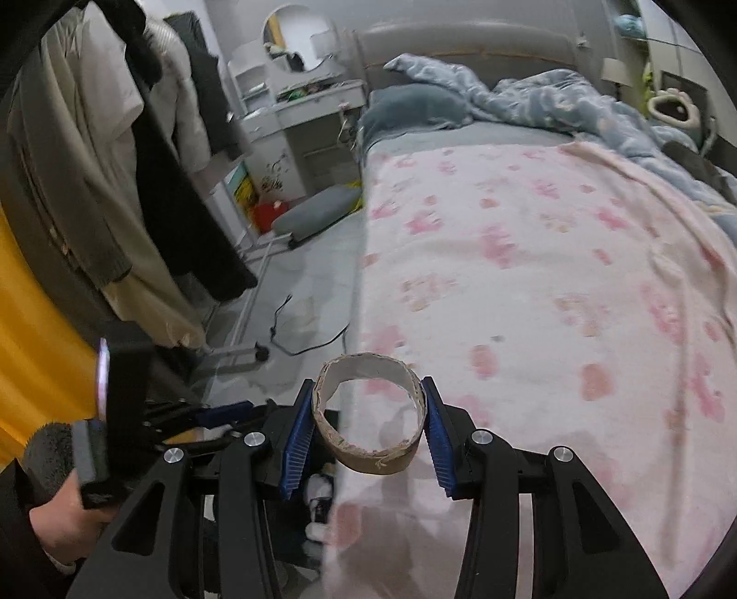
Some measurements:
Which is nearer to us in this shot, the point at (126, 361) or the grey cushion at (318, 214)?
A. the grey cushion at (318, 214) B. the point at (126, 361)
B. the point at (126, 361)
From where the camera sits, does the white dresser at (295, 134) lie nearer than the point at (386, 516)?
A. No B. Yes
A. No
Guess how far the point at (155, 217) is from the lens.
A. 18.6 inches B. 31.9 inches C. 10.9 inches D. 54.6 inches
A. 18.6 inches
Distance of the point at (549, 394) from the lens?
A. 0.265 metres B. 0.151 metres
B. 0.151 metres
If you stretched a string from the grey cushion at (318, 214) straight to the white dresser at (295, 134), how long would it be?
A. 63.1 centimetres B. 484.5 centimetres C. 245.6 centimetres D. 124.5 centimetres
A. 63.1 centimetres
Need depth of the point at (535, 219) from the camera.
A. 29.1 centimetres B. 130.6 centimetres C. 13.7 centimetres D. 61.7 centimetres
A. 29.1 centimetres
